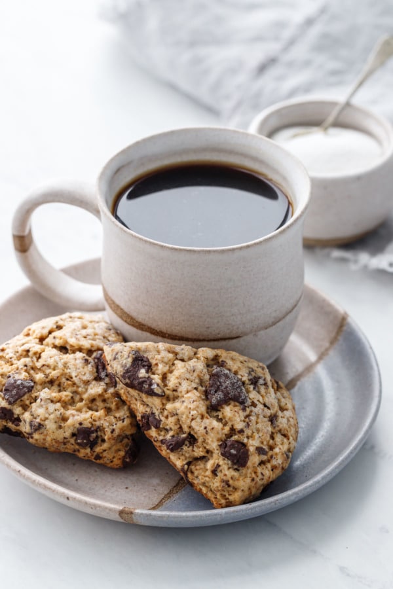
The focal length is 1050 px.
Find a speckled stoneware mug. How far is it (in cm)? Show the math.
Location: (183, 274)
Opposite edges: (15, 235), (300, 266)
Span in the image = sqrt((300 - 15)**2 + (266 - 235)**2) = 287 px
Actual span ~ 11.6 cm
Distance = focal length * actual span / span in the image = 1050 * 11.6 / 287 = 42.4 cm
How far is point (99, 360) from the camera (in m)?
0.417
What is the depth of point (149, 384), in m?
0.395
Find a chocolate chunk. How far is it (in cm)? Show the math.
Location: (141, 376)
Opposite edges: (132, 351), (152, 396)
Span in the image = sqrt((152 - 132)**2 + (396 - 351)**2) = 49 px
Actual span ~ 1.9 cm
Distance = focal length * actual span / span in the image = 1050 * 1.9 / 49 = 40.7 cm
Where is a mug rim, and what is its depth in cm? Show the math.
Location: (204, 129)
Opposite edges: (96, 182), (310, 188)
Span in the image = sqrt((310 - 96)**2 + (188 - 182)**2) = 214 px
Actual span ~ 8.9 cm
Distance = focal length * actual span / span in the image = 1050 * 8.9 / 214 = 43.7 cm
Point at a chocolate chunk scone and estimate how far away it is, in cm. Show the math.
Location: (209, 415)
Opposite edges: (111, 343), (282, 470)
Span in the image = sqrt((282 - 111)**2 + (470 - 343)**2) = 213 px
Actual span ~ 8.1 cm
Distance = focal length * actual span / span in the image = 1050 * 8.1 / 213 = 39.9 cm
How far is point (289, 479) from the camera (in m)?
0.411
